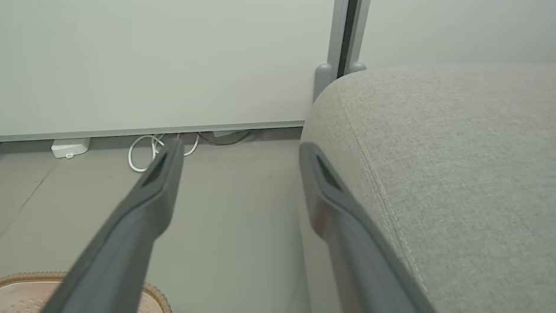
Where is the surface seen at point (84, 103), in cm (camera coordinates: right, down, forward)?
(-48.8, -13.2, 66.7)

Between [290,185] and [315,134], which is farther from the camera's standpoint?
[290,185]

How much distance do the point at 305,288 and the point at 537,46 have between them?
0.759 m

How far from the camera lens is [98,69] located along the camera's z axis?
615 mm

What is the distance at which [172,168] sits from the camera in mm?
88

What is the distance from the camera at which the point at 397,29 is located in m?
0.645

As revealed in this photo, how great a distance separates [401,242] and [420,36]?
59.2cm

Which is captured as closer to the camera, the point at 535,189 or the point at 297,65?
the point at 535,189

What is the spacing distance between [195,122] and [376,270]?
727 millimetres

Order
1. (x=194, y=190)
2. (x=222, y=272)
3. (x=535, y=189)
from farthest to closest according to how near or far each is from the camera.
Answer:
(x=194, y=190) → (x=222, y=272) → (x=535, y=189)

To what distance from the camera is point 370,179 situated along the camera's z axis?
27.3 cm

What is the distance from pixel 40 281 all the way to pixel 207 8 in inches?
21.51

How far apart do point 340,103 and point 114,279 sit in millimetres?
353

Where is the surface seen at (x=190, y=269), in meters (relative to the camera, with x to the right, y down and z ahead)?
(-0.165, 0.213, 0.540)

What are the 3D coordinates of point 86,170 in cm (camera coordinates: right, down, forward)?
(-51.1, 4.1, 71.8)

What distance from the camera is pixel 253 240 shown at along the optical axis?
23.37 inches

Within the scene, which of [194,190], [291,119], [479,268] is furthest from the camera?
[291,119]

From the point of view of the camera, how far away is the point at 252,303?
1.658 feet

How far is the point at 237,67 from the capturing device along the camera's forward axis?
65.7 centimetres

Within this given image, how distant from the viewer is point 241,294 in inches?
20.26

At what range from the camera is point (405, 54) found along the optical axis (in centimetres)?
68.6

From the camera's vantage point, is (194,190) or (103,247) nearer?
(103,247)

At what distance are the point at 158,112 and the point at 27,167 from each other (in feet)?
1.343
